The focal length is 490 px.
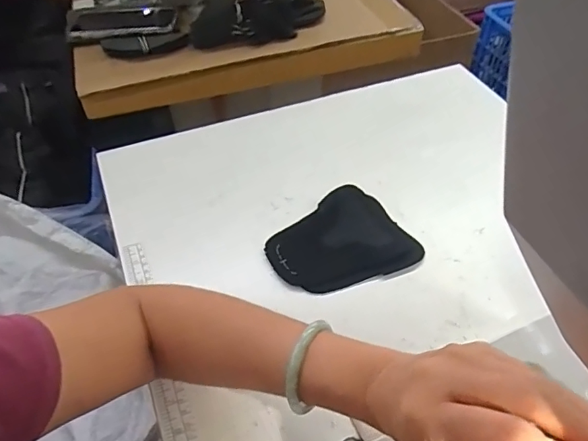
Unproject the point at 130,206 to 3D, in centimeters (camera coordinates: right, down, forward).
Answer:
(-18.3, -1.6, 55.0)

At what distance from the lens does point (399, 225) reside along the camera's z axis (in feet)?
1.734

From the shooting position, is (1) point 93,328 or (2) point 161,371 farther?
(2) point 161,371

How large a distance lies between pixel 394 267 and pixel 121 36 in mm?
561

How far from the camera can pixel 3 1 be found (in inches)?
36.30

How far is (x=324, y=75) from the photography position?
2.639 ft

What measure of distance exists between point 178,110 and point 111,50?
13.7cm

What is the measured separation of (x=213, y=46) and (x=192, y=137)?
0.214m

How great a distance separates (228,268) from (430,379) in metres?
0.302

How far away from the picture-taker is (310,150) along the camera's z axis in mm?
589

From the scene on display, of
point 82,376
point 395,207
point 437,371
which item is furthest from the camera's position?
point 395,207

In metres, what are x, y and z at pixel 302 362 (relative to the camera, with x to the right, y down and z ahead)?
(0.005, 0.090, 0.314)

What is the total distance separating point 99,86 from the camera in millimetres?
692

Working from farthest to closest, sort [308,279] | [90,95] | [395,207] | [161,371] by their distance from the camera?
[90,95] > [395,207] > [308,279] > [161,371]

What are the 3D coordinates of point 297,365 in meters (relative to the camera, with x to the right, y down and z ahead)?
(0.002, 0.092, 0.315)

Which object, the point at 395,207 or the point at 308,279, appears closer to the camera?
the point at 308,279

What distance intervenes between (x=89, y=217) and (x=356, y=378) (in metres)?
0.611

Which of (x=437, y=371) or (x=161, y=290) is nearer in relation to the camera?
(x=437, y=371)

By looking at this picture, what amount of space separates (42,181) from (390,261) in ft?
1.949

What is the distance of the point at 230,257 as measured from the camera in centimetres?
50.4

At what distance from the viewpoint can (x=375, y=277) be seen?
0.484 metres

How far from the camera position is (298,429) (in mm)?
390

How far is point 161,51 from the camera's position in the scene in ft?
2.456
